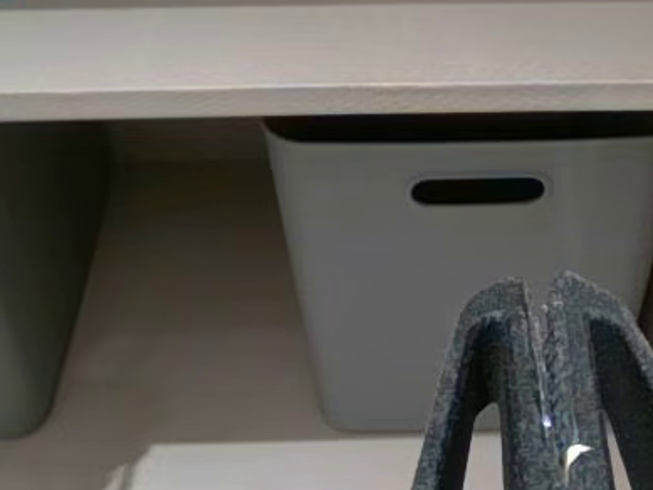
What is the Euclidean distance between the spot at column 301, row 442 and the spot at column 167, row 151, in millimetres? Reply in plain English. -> The Euclidean distance from the spot at column 301, row 442 to the spot at column 167, row 151 measures 352 millimetres.
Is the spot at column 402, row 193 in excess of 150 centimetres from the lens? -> No
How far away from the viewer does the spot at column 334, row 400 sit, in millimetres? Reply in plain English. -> The spot at column 334, row 400 is at a depth of 811 millimetres.
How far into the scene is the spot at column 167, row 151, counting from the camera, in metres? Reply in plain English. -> From where the picture was taken, the spot at column 167, row 151 is about 1.064 metres away.
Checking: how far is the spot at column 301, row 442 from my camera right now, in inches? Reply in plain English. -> The range from the camera to the spot at column 301, row 442 is 33.0 inches.
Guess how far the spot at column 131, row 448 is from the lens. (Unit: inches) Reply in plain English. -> Relative to the camera, the spot at column 131, row 448 sits at a depth of 33.2 inches.
